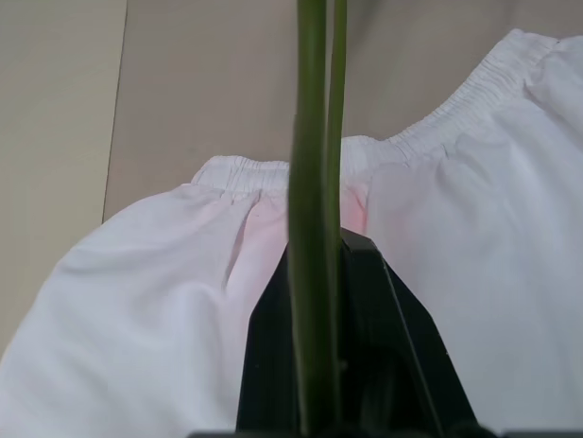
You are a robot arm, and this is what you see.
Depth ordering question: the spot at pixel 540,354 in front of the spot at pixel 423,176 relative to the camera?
Yes

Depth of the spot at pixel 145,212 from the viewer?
Approx. 27.0 centimetres

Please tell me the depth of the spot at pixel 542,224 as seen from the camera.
Approx. 19.7 centimetres

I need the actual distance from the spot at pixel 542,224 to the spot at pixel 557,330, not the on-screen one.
Approx. 5.5 centimetres

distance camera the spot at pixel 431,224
Approx. 21.4 centimetres

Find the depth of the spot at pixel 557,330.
Approx. 17.5 centimetres

